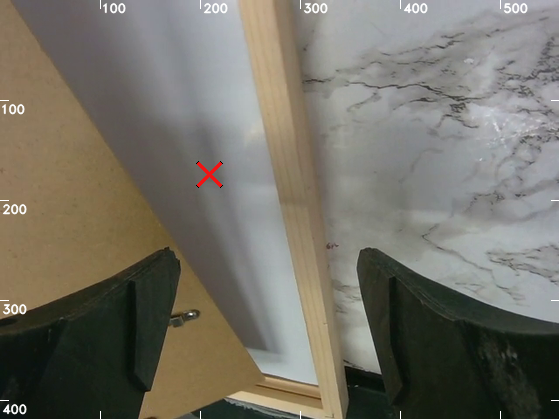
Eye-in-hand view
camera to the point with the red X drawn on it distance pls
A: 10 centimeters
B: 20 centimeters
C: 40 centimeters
B
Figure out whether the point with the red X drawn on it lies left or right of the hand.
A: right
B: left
B
